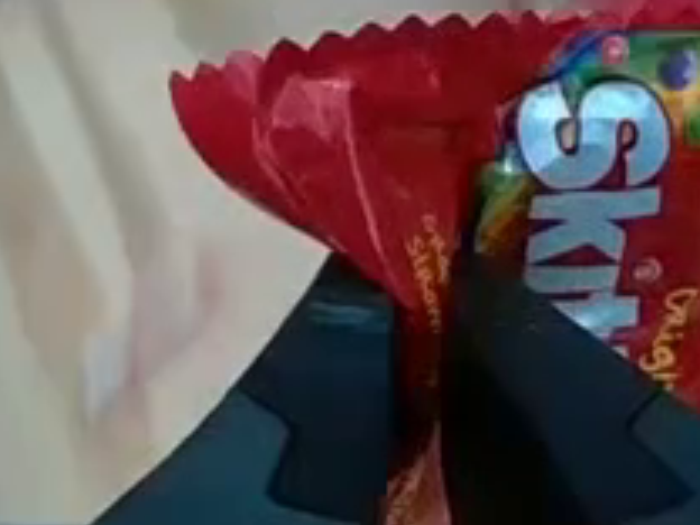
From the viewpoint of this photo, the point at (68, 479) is 17.2in away.
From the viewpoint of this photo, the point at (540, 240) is 4.1in away.
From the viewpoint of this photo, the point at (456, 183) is 3.9in away.
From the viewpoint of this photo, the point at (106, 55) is 20.2in away.
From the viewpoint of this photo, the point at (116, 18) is 20.4in away.
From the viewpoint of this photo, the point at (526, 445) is 3.0in away.
